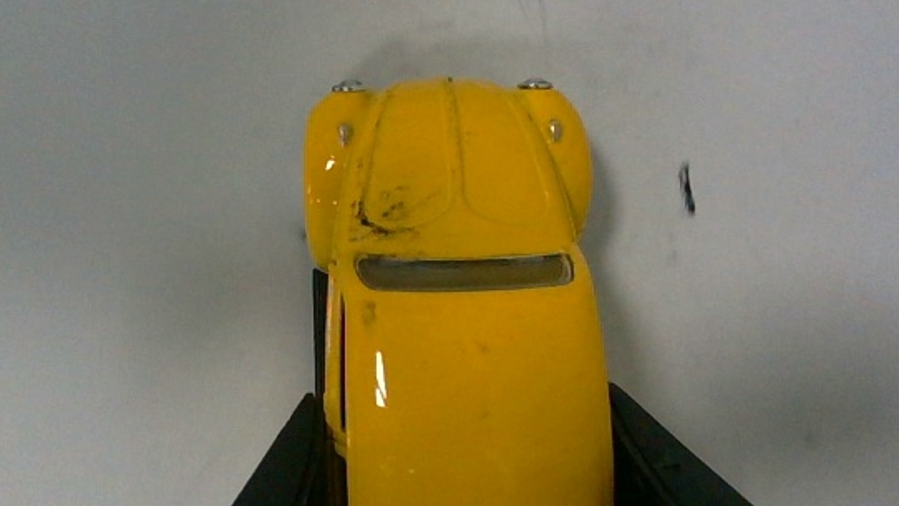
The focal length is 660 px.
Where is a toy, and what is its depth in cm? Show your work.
Position in the image: (448, 186)
Opposite edges: (325, 372), (602, 361)
Apparent size = √((602 - 325)² + (372 - 361)²) = 277 px
True size ≈ 3.6 cm
Distance from the camera = focal length · true size / apparent size = 660 · 3.6 / 277 = 8.6 cm
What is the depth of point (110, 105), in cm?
12.2
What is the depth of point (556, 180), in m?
0.10
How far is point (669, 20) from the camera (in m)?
0.13
